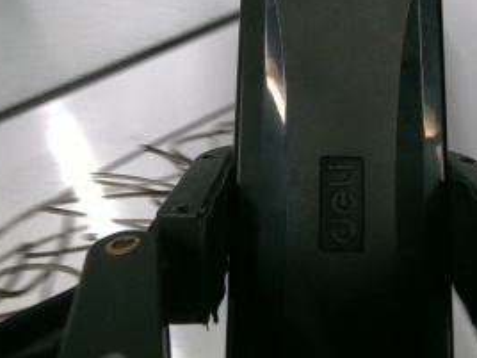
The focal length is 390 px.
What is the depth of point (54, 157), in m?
0.113
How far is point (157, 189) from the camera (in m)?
0.114
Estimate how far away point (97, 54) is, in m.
0.122
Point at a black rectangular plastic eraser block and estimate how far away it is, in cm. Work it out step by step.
Position in the image: (342, 280)
Endpoints: (237, 154), (444, 154)
Apparent size = 444 − 237 = 207 px
Real size ≈ 4.1 cm
Depth = focal length × real size / apparent size = 390 × 4.1 / 207 = 7.7 cm
